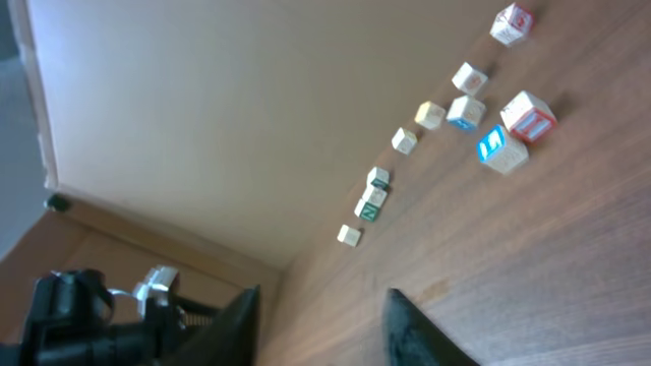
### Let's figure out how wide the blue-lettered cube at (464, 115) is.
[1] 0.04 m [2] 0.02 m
[1]

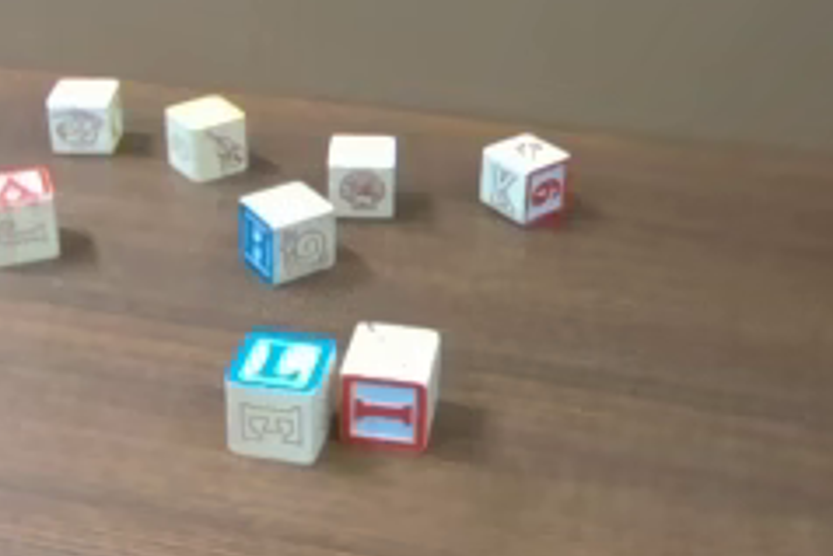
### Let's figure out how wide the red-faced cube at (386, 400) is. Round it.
0.03 m

